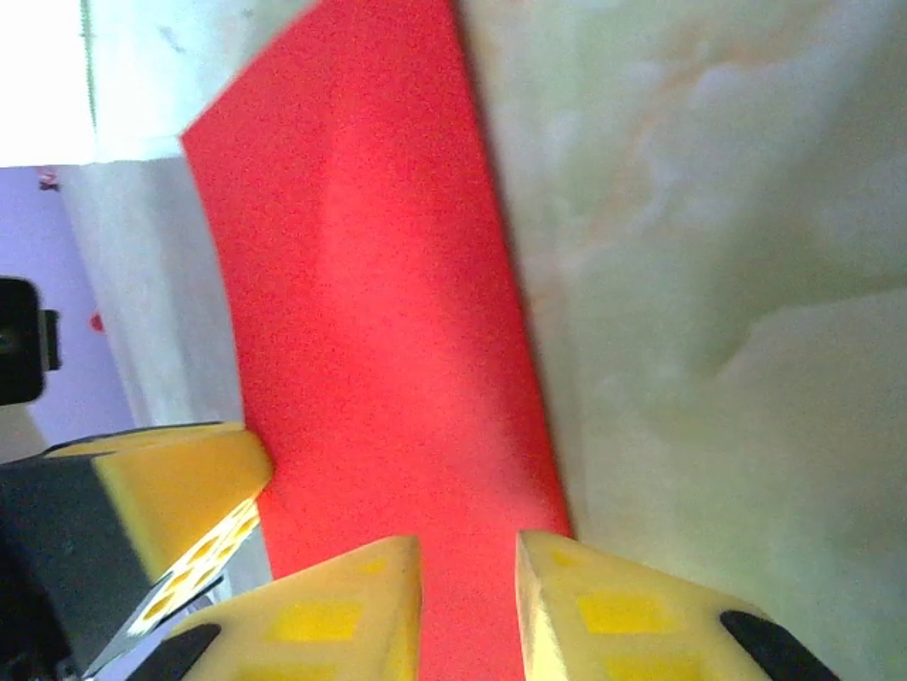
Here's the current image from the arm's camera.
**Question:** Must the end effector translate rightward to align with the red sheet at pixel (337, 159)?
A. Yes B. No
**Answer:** B

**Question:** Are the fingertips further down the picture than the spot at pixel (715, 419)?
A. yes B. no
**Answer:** A

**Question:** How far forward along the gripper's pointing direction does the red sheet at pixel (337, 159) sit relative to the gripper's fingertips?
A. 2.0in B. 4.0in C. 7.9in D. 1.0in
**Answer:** A

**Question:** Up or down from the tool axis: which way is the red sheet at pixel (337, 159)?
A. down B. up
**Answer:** B

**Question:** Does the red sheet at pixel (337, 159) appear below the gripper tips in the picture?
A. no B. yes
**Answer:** A

